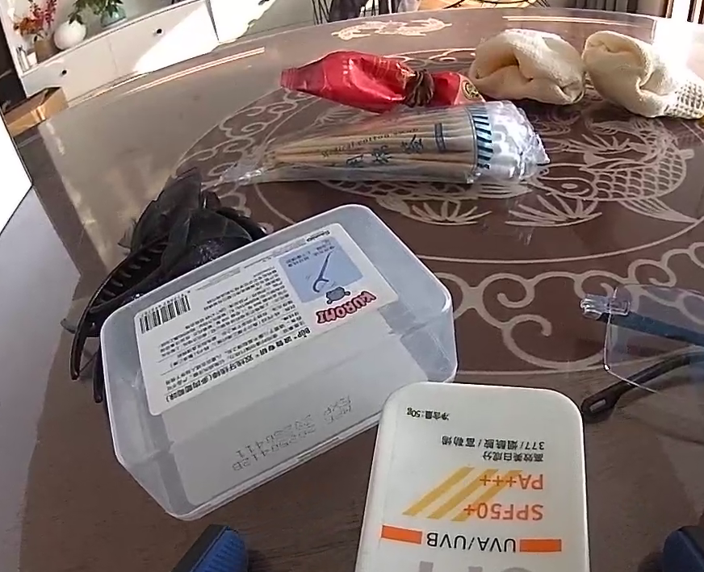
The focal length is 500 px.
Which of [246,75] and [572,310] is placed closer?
[572,310]

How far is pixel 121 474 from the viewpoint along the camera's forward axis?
135 millimetres

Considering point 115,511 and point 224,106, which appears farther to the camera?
point 224,106

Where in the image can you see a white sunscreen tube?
(463,556)

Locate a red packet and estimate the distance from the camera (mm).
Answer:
[375, 80], 243 mm

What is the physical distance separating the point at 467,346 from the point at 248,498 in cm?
7.8

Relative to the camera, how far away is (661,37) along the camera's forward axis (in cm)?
44.7

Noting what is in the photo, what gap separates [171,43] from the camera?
237.1cm

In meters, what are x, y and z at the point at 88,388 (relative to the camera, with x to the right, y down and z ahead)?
(-0.099, 0.032, 0.164)

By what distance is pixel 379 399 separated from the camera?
129mm

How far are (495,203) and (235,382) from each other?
0.139 metres

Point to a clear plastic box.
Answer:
(278, 354)

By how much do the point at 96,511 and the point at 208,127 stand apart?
0.261m

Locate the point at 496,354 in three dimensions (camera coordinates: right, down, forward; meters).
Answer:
(0.043, 0.020, 0.144)

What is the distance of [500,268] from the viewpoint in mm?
172

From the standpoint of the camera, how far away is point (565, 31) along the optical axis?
1.423 feet

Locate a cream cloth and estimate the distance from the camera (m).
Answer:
[592, 68], 0.254 m

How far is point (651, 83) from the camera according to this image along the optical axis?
0.238m

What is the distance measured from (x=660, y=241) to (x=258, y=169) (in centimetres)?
19.3

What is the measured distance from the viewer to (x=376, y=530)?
0.092 meters
